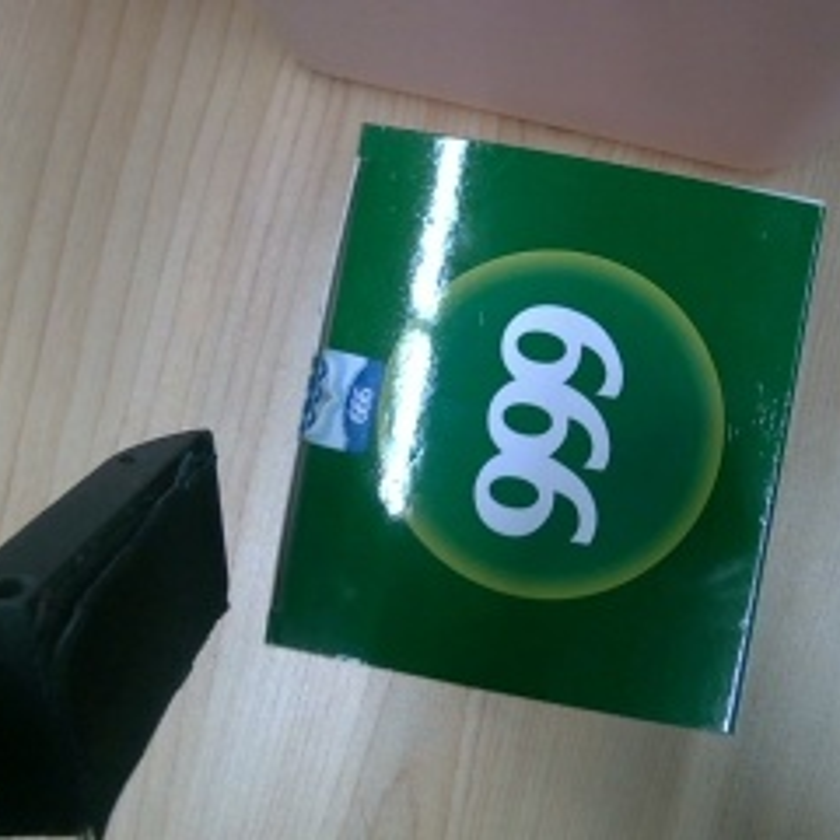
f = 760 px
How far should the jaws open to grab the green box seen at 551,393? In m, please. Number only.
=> 0.074
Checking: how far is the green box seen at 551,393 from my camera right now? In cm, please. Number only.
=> 11.9
